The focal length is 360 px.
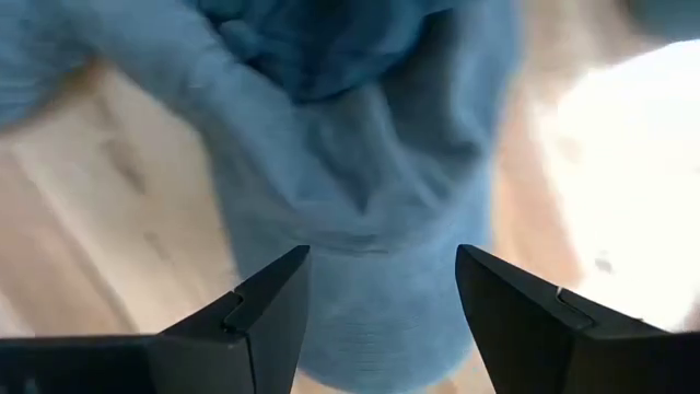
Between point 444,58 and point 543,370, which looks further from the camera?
point 444,58

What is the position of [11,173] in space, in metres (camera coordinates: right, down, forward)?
(-0.167, -0.012, 0.169)

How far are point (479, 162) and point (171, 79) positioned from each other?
4.75 inches

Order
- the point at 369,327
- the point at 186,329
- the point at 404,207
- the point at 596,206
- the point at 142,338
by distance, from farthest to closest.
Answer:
1. the point at 596,206
2. the point at 369,327
3. the point at 404,207
4. the point at 186,329
5. the point at 142,338

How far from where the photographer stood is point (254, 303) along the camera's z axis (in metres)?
0.068

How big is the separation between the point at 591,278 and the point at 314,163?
0.205 metres

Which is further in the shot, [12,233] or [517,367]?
[12,233]

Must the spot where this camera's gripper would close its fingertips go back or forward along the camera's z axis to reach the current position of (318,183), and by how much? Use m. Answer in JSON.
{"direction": "forward", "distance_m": 0.026}

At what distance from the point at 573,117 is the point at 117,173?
0.258m

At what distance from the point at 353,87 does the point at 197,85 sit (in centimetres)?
6.1

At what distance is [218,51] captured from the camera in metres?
0.130

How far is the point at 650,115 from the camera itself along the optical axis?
22.4cm

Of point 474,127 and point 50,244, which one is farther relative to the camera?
point 50,244

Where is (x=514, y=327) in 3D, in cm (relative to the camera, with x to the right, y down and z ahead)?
(3.3, 2.7, 7.4)

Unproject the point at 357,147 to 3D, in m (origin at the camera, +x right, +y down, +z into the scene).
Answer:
(0.000, -0.020, 0.139)

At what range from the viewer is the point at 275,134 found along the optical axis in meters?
0.133

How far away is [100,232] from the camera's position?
0.585ft

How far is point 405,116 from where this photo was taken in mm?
144

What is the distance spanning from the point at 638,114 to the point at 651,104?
0.011 meters

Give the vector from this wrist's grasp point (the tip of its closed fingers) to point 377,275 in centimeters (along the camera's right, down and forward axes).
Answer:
(-0.2, 1.5, 4.4)

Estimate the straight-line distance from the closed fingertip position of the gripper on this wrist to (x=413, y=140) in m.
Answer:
0.054

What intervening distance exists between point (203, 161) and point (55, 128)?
70mm

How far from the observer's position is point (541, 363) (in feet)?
0.216

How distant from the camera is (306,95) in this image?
153 mm

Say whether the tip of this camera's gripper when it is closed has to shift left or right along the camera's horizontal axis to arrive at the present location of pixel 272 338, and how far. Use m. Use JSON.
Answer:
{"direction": "left", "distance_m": 0.027}

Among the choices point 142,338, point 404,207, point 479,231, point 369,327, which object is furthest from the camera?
point 479,231

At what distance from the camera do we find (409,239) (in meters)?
0.145
